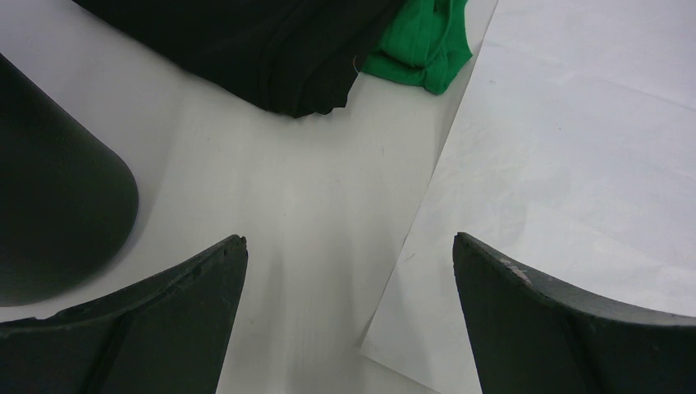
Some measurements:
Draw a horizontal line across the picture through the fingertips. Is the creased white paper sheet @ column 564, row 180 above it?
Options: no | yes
yes
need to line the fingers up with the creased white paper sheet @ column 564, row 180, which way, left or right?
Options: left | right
right
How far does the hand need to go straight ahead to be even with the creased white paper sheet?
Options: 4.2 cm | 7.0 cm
7.0 cm
